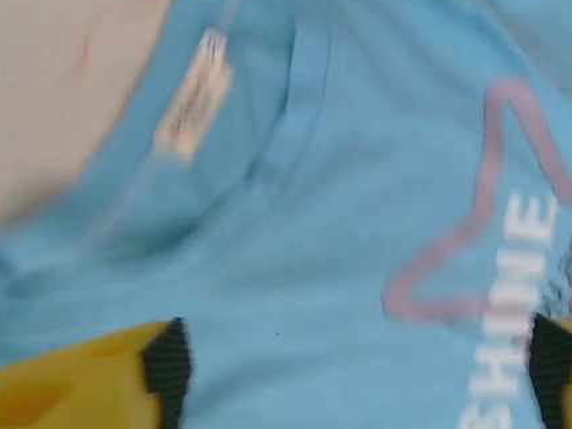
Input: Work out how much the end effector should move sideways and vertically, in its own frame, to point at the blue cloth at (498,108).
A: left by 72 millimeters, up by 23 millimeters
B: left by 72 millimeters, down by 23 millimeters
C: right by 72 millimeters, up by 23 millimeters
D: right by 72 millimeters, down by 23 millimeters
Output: D: right by 72 millimeters, down by 23 millimeters
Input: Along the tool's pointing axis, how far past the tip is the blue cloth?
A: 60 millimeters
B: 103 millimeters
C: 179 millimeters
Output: C: 179 millimeters
